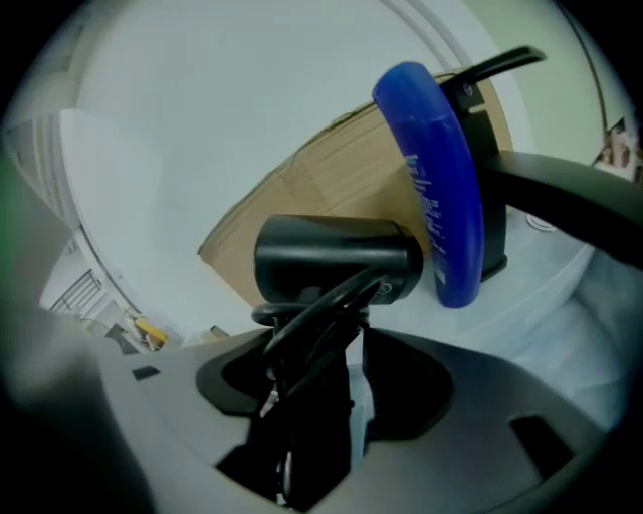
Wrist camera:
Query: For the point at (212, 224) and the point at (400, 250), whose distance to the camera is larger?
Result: The point at (212, 224)
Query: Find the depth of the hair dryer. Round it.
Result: About 10 centimeters
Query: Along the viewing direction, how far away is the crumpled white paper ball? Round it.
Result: Can't see any crumpled white paper ball
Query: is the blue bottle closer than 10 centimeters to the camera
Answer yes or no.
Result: Yes
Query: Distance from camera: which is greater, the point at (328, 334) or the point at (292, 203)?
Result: The point at (292, 203)
